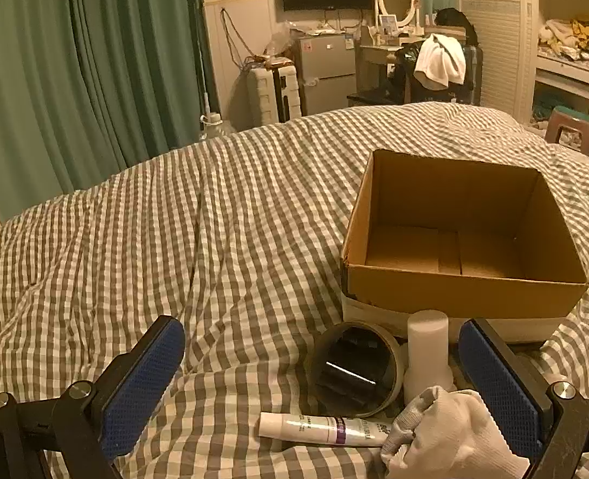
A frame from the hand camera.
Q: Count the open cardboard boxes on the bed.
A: One
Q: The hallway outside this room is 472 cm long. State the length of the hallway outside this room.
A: 472 cm
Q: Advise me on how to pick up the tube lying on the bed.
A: Grip it gently across its middle, without squeezing.
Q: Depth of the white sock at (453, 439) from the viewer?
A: 0.162 metres
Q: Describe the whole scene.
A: A bed with a checked cover fills most of the view, with an open cardboard box, a roll of tape, a white cylindrical container, a tube and a crumpled pale cloth on it. Behind the bed are a green curtain, a suitcase, a small fridge and a cluttered table. Two dark gripper fingers with blue pads reach in from the lower edges.
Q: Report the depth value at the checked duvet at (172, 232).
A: 0.497 metres
